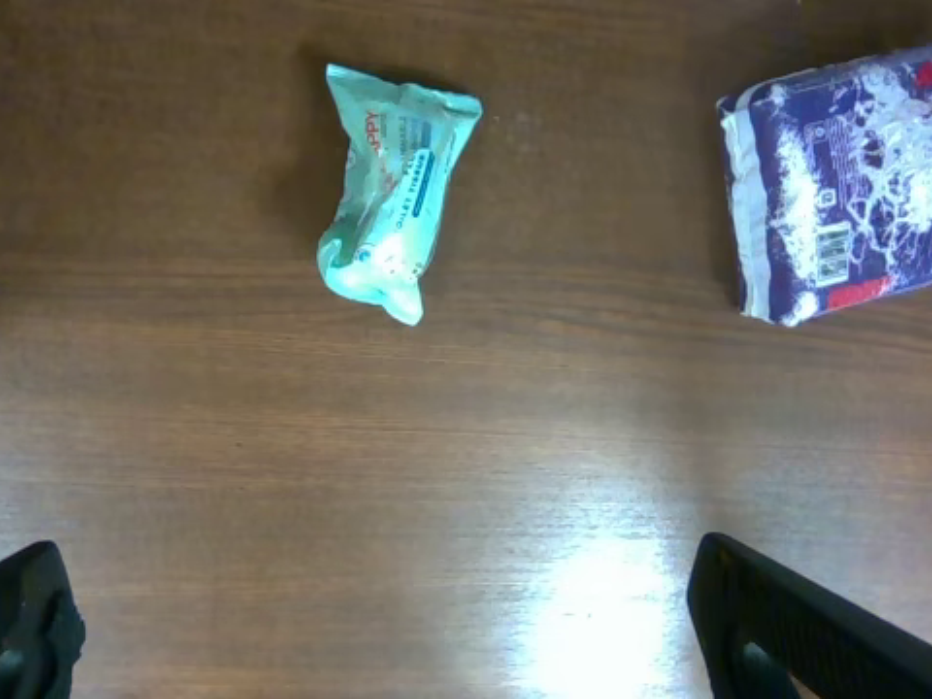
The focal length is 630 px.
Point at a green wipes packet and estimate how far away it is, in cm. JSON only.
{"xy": [406, 123], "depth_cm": 31.2}
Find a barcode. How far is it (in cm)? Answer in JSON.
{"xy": [833, 239], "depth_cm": 33.5}
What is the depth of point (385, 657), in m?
0.407
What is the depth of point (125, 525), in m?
0.370
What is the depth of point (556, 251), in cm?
37.5
